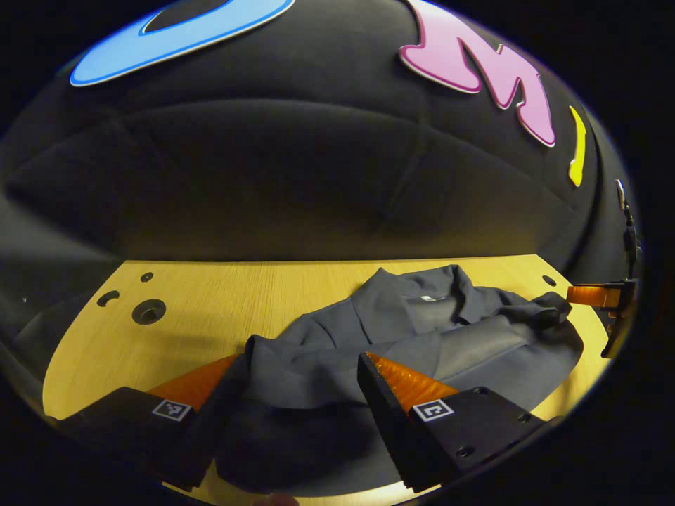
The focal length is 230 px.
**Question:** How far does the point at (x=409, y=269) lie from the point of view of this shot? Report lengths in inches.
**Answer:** 14.9 in

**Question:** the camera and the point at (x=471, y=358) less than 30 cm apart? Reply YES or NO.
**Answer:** YES

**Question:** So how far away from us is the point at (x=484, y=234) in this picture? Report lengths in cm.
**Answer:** 36.5 cm

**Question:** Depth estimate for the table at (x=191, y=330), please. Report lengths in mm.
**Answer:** 212 mm

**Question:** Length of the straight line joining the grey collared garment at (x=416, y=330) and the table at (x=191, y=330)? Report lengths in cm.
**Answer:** 27.2 cm

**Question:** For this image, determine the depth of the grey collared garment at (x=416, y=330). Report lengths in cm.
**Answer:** 24.8 cm

